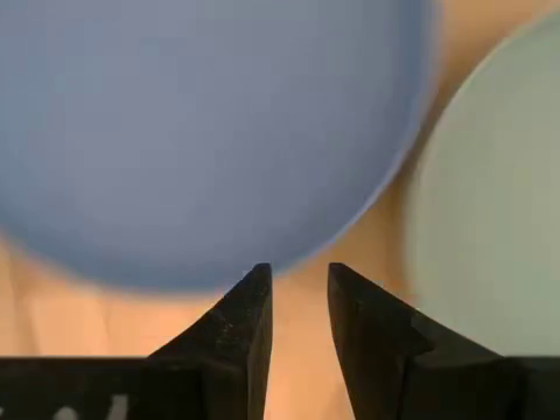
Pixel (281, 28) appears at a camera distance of 18 cm.
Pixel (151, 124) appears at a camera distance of 18 cm.
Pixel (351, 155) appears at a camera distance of 18 cm.
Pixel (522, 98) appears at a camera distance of 18 cm.
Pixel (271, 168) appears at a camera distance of 19 cm.
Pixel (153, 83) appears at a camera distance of 18 cm.
